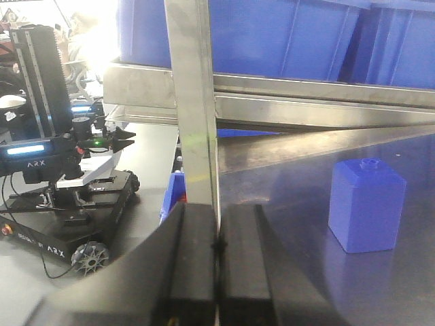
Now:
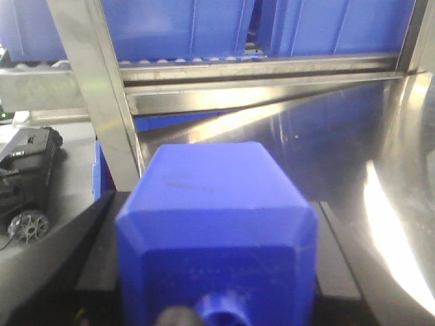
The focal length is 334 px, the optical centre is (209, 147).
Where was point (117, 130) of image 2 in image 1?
[200, 132]
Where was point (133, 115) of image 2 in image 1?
[217, 119]
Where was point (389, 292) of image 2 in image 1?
on the gripper
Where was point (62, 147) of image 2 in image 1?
[137, 192]
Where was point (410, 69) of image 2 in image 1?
out of view
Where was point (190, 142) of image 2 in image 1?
[273, 147]
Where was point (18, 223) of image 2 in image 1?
[82, 251]
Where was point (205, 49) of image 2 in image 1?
[297, 74]
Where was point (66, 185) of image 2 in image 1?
[134, 227]
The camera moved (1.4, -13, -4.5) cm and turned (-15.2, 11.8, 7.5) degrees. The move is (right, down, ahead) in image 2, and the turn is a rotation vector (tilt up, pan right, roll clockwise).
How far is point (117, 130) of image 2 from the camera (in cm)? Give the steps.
In image 1: (200, 132)
Lens distortion: small
Without the rotation = (200, 132) rotated by (15.2, -11.8, -7.5) degrees = (119, 44)
Disparity in y = 44 - 130 = -86 px
Pixels from centre = 44 - 147 = -103 px
Depth = (focal length × move down - pixels from centre × move ahead) / disparity = (334 × (-13) - (-103) × (-4.5)) / (-86) = (-4342 - 463.5) / (-86) = -4805.5 / (-86) = 55.9 cm
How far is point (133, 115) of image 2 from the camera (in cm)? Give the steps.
In image 1: (217, 119)
Lens distortion: small
Without the rotation = (217, 119) rotated by (15.2, -11.8, -7.5) degrees = (135, 28)
Disparity in y = 28 - 115 = -87 px
Pixels from centre = 28 - 147 = -119 px
Depth = (focal length × move down - pixels from centre × move ahead) / disparity = (334 × (-13) - (-119) × (-4.5)) / (-87) = (-4342 - 535.5) / (-87) = -4877.5 / (-87) = 56.1 cm
